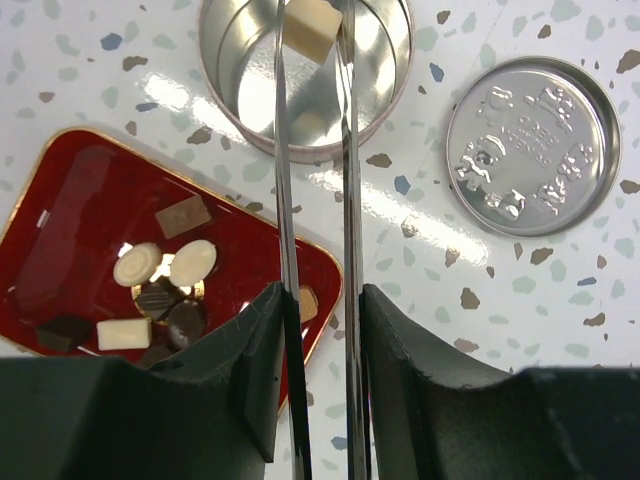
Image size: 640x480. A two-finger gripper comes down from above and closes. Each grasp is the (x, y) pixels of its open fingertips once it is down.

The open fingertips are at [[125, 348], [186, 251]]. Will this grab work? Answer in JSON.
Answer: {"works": false, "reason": "slips"}

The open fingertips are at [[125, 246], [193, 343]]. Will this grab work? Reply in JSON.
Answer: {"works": true}

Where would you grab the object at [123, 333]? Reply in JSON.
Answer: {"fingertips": [[112, 254], [171, 356]]}

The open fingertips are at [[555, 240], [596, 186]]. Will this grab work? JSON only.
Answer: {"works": false, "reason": "finger_hits_object"}

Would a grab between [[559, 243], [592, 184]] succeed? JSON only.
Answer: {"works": false, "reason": "slips"}

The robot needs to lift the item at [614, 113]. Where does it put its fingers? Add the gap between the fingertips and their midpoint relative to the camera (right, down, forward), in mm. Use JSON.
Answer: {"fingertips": [[547, 209], [557, 246]], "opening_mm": 32, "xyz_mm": [180, -15, 314]}

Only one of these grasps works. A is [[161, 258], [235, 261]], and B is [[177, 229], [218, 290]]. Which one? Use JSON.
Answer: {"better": "A", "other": "blocked"}

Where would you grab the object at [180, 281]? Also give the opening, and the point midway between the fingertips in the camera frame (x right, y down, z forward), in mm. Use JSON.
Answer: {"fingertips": [[159, 251], [235, 273]], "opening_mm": 60, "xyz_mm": [-100, 12, 301]}

